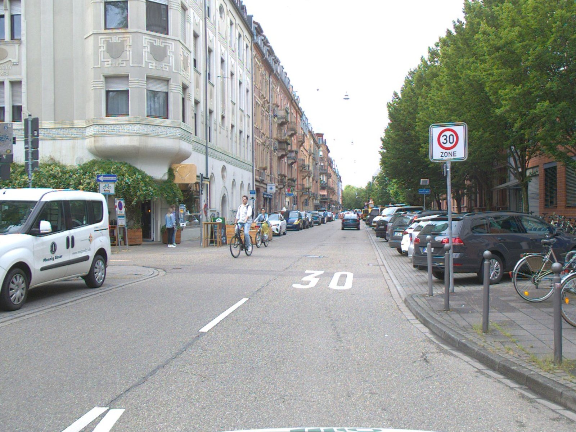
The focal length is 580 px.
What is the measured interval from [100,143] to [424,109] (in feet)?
62.8

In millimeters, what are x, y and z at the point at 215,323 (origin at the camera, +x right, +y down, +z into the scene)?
(-1010, 1437, 8197)

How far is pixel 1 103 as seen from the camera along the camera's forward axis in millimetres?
27531

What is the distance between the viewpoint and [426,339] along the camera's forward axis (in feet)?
23.7

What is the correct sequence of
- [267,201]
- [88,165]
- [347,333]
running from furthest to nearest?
[267,201] → [88,165] → [347,333]

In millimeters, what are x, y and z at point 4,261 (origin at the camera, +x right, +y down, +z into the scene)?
(-4160, 632, 8653)

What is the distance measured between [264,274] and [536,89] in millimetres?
10840

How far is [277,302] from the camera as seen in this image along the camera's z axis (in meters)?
10.2

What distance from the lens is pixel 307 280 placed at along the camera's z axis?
13535mm

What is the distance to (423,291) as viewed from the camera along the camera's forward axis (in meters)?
11.4

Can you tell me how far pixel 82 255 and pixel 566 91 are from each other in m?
15.4

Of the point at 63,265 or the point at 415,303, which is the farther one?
the point at 63,265

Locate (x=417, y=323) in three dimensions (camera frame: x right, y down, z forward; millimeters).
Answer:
(1843, 1456, 8212)

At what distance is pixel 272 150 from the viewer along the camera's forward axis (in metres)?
59.8

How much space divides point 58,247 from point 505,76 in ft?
49.7

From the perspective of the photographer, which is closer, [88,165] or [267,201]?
[88,165]

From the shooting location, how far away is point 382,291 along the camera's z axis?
11.4 meters

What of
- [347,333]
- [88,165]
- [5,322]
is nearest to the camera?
[347,333]

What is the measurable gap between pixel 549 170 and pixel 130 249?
24489 mm

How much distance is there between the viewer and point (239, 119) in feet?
146

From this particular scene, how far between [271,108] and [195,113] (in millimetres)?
27581

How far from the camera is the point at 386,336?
289 inches

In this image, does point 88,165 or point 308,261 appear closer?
point 308,261
